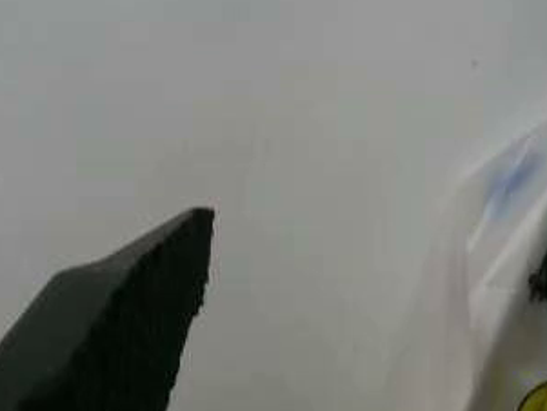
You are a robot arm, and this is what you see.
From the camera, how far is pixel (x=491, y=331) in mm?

Roughly 349 millimeters.

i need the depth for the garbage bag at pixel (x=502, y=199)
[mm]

Roughly 395 millimeters.

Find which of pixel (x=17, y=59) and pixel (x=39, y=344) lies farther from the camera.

Pixel (x=17, y=59).

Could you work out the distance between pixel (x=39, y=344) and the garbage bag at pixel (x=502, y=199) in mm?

Roughly 363 millimeters.

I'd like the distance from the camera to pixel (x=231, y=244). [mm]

Roughly 397 millimeters.

